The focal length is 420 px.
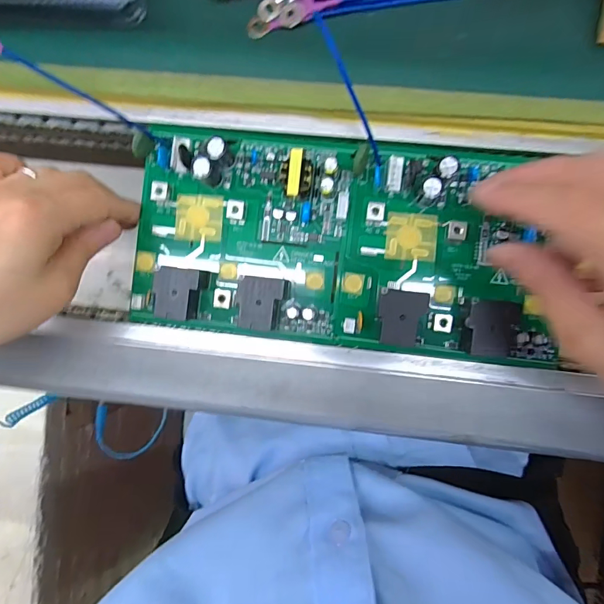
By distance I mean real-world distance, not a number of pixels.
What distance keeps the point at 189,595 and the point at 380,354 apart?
0.154 metres

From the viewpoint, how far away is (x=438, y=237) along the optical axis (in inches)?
9.86

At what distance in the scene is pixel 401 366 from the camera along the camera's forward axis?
0.248 meters

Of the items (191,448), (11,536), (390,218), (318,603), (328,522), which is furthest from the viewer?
(11,536)

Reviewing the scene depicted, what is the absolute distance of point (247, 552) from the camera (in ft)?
0.715

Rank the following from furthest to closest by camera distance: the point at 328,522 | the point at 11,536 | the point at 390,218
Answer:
the point at 11,536 → the point at 390,218 → the point at 328,522

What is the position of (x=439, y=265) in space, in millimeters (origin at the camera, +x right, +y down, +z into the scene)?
(82, -22, 251)

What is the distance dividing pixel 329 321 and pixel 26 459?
46.9 cm

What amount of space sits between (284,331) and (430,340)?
8.8 centimetres

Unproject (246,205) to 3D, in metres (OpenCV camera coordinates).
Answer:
(-0.034, -0.060, 0.259)

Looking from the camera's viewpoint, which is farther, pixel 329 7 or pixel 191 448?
pixel 191 448

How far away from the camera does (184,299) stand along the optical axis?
0.793 feet

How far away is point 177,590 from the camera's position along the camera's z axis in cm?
20.0

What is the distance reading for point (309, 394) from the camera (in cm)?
24.6

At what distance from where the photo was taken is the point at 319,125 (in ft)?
0.817

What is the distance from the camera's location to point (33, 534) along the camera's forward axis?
517mm

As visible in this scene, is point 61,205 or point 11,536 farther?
point 11,536

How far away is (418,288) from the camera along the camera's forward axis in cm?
25.2

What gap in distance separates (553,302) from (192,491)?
1.131 ft

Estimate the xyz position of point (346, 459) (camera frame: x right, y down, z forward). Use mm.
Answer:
(28, 100, 268)

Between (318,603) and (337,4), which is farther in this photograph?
(337,4)

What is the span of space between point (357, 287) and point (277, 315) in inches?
2.05

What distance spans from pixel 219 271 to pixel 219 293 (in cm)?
1.6
